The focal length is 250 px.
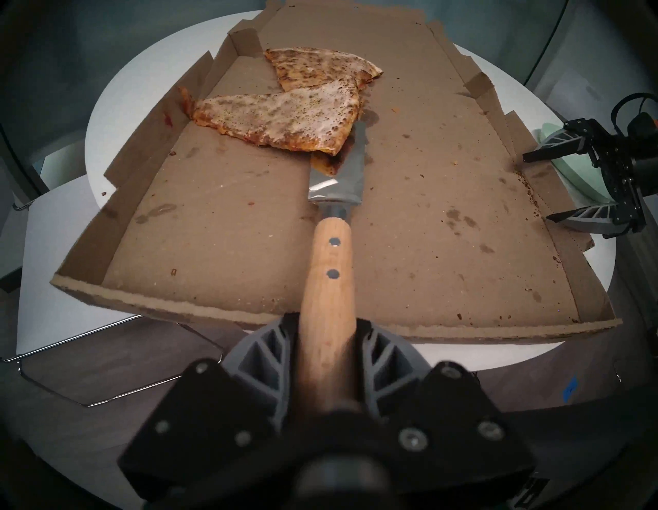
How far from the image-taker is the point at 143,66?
0.328 m

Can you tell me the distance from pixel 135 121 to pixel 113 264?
19.6cm

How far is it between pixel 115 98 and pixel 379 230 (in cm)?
39.6

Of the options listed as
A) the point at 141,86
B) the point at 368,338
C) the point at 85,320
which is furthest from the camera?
the point at 85,320

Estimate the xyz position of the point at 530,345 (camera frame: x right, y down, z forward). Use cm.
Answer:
(16.7, 7.6, 18.1)

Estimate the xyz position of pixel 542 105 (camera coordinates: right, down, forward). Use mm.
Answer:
(515, -354, 483)

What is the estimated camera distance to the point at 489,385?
0.874 metres

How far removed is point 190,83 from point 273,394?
1.088 feet

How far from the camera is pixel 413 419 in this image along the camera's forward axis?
0.056m

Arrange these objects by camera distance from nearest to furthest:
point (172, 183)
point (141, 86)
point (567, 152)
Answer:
point (172, 183)
point (567, 152)
point (141, 86)

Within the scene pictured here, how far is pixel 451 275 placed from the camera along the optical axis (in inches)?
7.91

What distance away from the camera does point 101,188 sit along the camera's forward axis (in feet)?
0.654

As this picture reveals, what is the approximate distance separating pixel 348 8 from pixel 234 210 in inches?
30.91

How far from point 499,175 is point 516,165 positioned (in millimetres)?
53

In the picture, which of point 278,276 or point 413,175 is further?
point 413,175

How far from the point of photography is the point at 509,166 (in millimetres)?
299

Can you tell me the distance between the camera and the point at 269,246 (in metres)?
0.191

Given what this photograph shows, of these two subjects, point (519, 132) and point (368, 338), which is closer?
point (368, 338)

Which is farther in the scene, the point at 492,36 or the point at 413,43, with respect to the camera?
the point at 492,36

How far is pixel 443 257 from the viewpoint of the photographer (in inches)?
8.24

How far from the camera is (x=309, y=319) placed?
0.326 ft

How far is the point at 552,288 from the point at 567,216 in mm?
77

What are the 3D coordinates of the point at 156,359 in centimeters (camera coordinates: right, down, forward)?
(-58.8, 36.4, 77.7)
